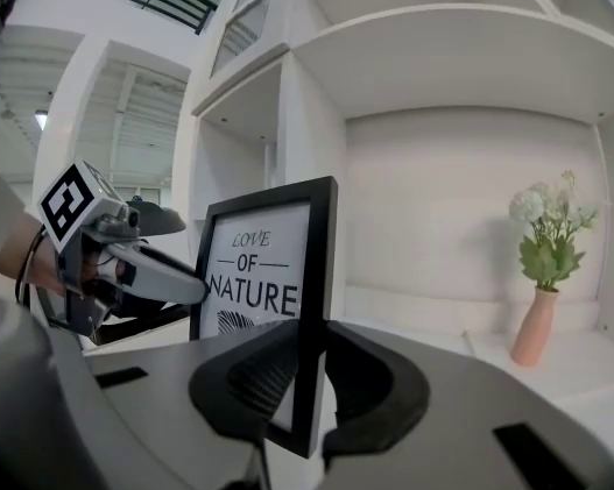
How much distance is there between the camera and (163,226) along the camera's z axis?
60.2 cm

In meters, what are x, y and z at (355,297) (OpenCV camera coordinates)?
(0.120, 0.131, 0.417)

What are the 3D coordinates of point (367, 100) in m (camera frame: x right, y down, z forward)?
(0.130, -0.318, 0.305)

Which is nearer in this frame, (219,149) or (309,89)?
(309,89)

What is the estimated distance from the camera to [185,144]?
96.5 centimetres

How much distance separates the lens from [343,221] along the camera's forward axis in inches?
15.56

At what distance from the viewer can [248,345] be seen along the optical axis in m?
0.07

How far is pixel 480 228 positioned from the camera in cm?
27.1

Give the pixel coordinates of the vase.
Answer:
(543, 292)

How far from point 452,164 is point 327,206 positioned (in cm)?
37.0

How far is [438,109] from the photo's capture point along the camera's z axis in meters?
0.28

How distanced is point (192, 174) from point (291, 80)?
0.29 metres

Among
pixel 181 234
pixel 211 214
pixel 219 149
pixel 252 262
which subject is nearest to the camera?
pixel 252 262

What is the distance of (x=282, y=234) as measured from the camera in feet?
0.43

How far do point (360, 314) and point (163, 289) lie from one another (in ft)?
1.32

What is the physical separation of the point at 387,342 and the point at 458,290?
1.227ft

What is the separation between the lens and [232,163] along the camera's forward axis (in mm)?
429

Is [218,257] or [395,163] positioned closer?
[218,257]
